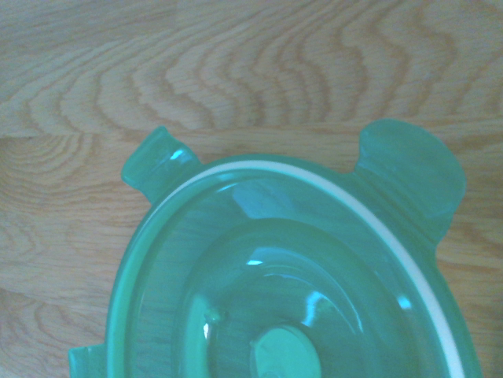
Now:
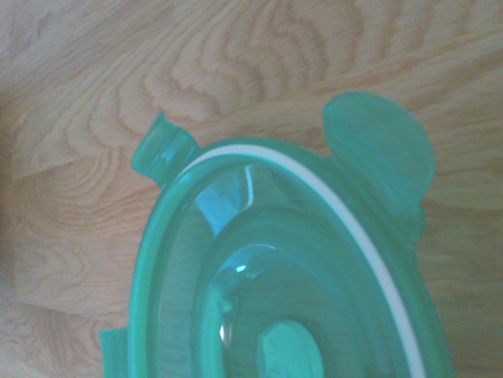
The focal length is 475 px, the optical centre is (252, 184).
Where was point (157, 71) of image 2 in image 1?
[149, 69]
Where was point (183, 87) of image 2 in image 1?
[177, 92]
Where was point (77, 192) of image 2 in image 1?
[35, 169]
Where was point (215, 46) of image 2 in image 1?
[217, 62]
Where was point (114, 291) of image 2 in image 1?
[68, 275]
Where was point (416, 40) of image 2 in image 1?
[413, 108]
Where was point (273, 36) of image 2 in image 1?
[279, 69]
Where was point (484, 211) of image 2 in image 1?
[450, 262]
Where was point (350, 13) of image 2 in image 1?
[357, 69]
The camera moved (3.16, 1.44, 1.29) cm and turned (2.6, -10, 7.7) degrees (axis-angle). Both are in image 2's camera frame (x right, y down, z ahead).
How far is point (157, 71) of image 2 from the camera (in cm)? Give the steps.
Same point in image 1: (149, 69)
Lens distortion: small
Without the rotation = (149, 69) rotated by (-2.6, 10, -7.7) degrees = (221, 103)
Disparity in x = 221 - 157 = 64 px
Pixels from centre = 221 - 252 = -31 px
Depth = (focal length × move right - pixels from centre × move ahead) / disparity = (475 × 3.16 - (-31) × 1.29) / 64 = (1501 - (-39.99)) / 64 = 1540.99 / 64 = 24.1 cm
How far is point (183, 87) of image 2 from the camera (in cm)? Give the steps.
Same point in image 1: (177, 92)
Lens distortion: small
Without the rotation = (177, 92) rotated by (-2.6, 10, -7.7) degrees = (251, 120)
Disparity in x = 251 - 183 = 68 px
Pixels from centre = 251 - 252 = -1 px
Depth = (focal length × move right - pixels from centre × move ahead) / disparity = (475 × 3.16 - (-1) × 1.29) / 68 = (1501 - (-1.29)) / 68 = 1502.29 / 68 = 22.1 cm
